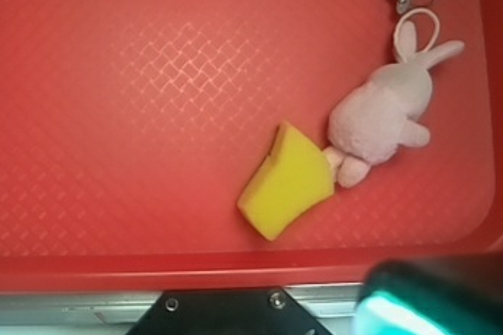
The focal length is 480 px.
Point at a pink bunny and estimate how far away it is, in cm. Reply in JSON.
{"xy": [386, 109], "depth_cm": 25.3}
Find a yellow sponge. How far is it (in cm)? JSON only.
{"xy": [286, 182], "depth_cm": 25.3}
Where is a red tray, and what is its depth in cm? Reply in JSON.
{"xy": [106, 200], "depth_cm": 28.4}
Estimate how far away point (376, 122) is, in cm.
25.3
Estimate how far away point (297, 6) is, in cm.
29.1
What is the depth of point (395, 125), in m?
0.253
